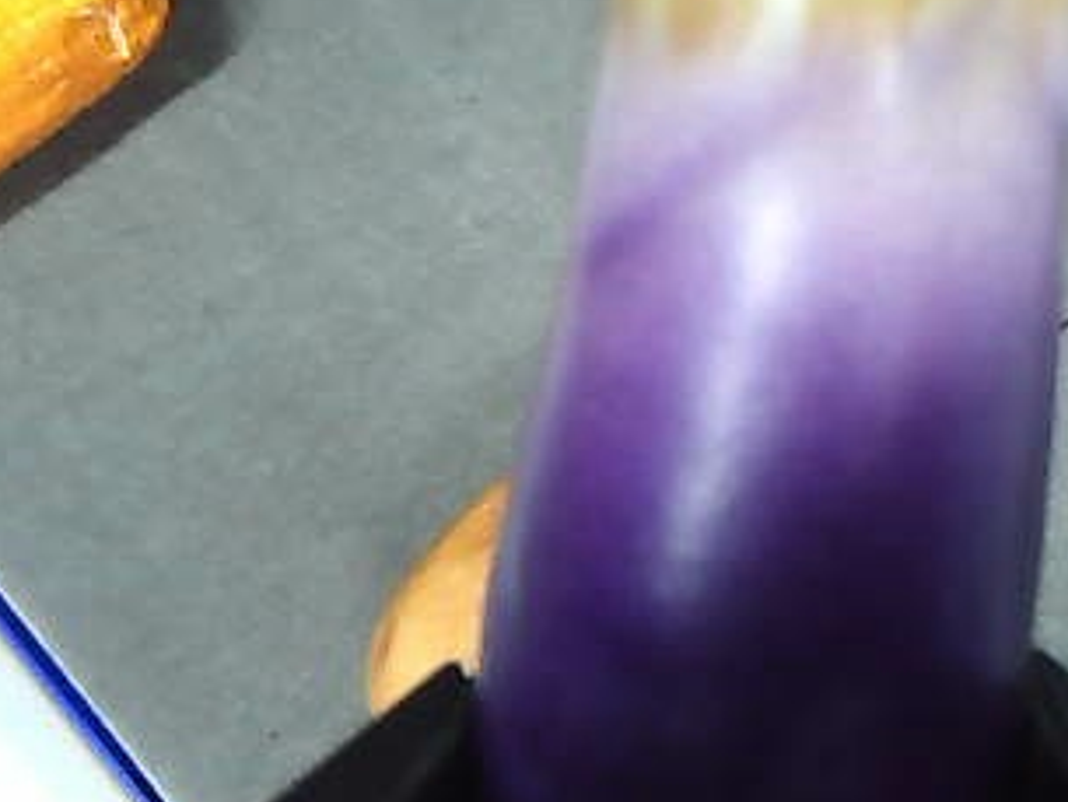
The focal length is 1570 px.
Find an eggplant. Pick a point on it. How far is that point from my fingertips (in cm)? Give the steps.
Where the fingertips would meet: pixel (747, 710), depth ≈ 12.3 cm
Eggplant: pixel (772, 544), depth ≈ 9.3 cm
Forward = object depth − fingertip depth = 9.3 − 12.3 = -3.0 cm
Right of the fingertips ≈ 0.1 cm
Down from the fingertips ≈ -1.7 cm
Straight-line distance = √(forward² + right² + down²) = √((-3.0)² + 0.1² + (-1.7)²) = 3.4 cm
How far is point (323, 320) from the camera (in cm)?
41.3
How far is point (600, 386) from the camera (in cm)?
9.8
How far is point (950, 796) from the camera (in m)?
0.097
